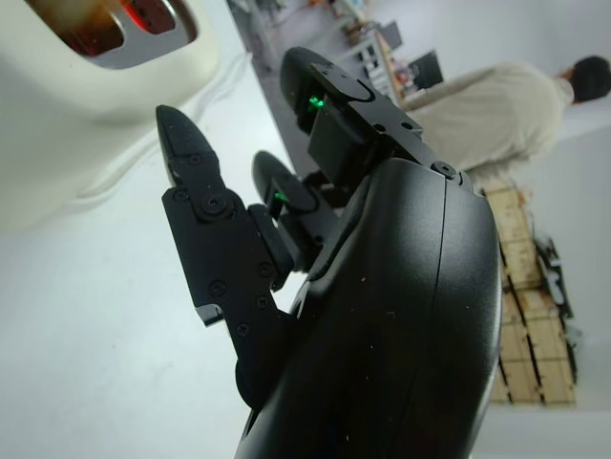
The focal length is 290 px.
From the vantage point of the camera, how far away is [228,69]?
16.56 inches

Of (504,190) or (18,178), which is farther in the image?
(504,190)

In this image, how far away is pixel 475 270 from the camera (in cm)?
6.3

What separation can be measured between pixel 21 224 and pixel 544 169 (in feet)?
10.952

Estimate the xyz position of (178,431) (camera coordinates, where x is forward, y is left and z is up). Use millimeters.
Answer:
(246, 102, -179)

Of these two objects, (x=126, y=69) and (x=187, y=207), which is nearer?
(x=187, y=207)

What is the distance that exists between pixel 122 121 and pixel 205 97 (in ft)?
0.951

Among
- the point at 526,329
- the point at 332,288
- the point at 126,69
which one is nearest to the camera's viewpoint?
the point at 332,288

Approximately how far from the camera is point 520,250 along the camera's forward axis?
100.31 inches

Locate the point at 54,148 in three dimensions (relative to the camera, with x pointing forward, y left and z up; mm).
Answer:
(109, 93, 29)

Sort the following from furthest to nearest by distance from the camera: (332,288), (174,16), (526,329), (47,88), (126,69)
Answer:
(526,329)
(174,16)
(126,69)
(47,88)
(332,288)

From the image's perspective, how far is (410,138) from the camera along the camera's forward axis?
9.1cm

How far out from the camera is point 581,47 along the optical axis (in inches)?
92.15

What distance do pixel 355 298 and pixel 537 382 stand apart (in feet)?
10.629

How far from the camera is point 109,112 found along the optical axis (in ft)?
0.330

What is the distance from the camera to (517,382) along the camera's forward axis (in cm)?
234.1

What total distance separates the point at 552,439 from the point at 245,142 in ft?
10.694

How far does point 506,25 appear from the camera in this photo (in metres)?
2.550

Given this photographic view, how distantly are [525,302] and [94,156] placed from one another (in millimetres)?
3096

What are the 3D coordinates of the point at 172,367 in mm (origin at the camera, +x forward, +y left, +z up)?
(256, 110, -128)

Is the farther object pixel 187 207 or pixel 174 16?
pixel 174 16

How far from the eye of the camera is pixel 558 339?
2.226 meters

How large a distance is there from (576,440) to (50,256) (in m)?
3.418
